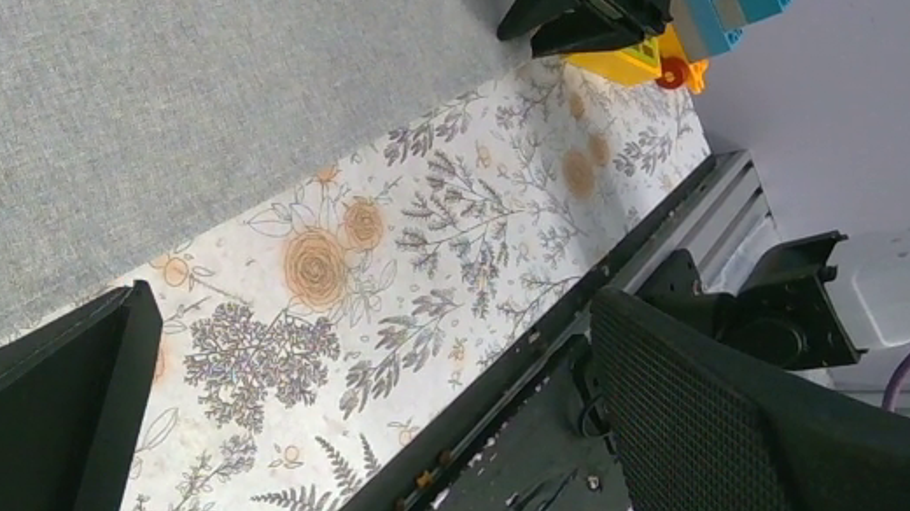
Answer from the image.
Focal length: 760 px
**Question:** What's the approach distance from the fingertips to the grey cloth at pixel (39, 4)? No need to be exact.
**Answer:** Roughly 18 centimeters.

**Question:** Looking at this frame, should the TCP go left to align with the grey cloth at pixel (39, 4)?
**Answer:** Yes

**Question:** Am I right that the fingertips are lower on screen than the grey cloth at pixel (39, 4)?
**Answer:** Yes.

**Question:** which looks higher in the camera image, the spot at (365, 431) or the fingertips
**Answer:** The fingertips.

